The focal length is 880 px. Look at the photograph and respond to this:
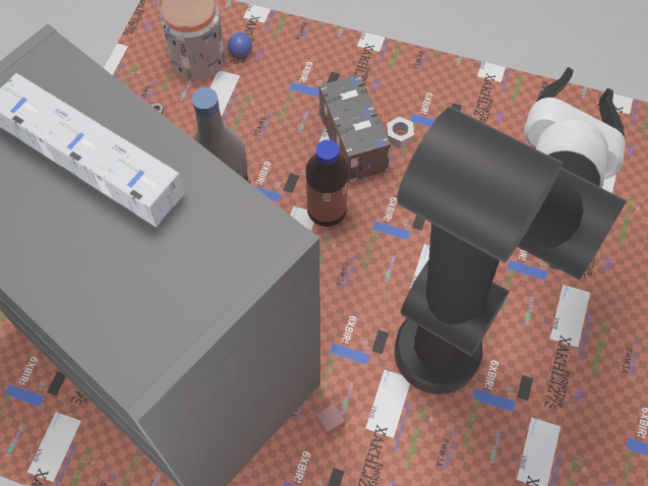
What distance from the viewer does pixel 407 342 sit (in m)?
1.152

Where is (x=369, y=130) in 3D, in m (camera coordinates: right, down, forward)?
(0.065, -0.160, 1.253)

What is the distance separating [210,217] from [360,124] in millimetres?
517

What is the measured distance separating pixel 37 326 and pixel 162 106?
1.812 feet

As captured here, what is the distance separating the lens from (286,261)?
0.766 m

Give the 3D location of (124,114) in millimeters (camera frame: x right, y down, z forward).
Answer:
(-192, -124, 836)

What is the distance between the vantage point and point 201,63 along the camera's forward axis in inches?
52.78

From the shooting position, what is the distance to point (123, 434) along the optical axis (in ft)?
3.707

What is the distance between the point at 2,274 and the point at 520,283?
2.382 ft

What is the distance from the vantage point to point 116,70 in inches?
54.79

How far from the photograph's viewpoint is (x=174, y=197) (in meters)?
0.781

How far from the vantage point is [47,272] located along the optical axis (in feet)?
2.496

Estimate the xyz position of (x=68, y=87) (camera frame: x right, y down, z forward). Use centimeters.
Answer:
(-25.1, -15.3, 85.0)

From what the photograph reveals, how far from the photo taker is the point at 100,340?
28.86 inches

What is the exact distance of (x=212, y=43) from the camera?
4.317 feet
